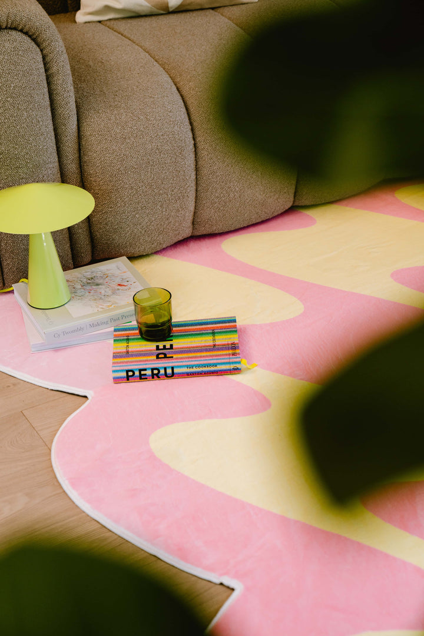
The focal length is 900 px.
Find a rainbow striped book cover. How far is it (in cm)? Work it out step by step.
Pixel: (176, 351)
Edge pixels: (112, 360), (238, 344)
Size in pixels = √((238 - 112)² + (360 - 344)²) = 127 px
Actual size ≈ 25.5 cm
Depth = focal length · actual size / size in pixels = 900 · 25.5 / 127 = 180.7 cm
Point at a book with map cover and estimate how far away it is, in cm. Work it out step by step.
Pixel: (87, 301)
Edge pixels: (32, 324), (143, 278)
Size in pixels = √((143 - 32)² + (324 - 278)²) = 120 px
Actual size ≈ 25.5 cm
Depth = focal length · actual size / size in pixels = 900 · 25.5 / 120 = 191.2 cm
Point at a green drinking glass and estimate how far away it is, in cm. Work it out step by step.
Pixel: (153, 313)
Edge pixels: (150, 287), (157, 341)
Size in pixels = √((157 - 150)² + (341 - 287)²) = 54 px
Actual size ≈ 11.0 cm
Depth = focal length · actual size / size in pixels = 900 · 11.0 / 54 = 183.3 cm
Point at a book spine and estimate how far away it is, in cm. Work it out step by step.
Pixel: (175, 371)
Edge pixels: (112, 374), (240, 365)
Size in pixels = √((240 - 112)² + (374 - 365)²) = 128 px
Actual size ≈ 25.6 cm
Depth = focal length · actual size / size in pixels = 900 · 25.6 / 128 = 180.0 cm
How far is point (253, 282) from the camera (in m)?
2.086
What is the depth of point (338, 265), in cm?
212.6
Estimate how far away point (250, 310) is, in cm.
198.9
